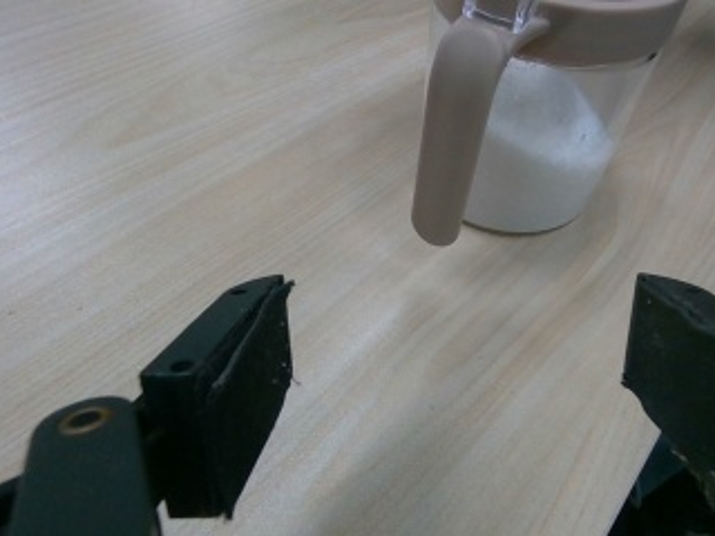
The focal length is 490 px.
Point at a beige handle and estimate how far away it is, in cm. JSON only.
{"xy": [477, 50], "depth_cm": 12.0}
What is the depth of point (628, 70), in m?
0.15
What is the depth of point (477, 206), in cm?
18.8
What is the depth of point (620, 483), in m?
0.14
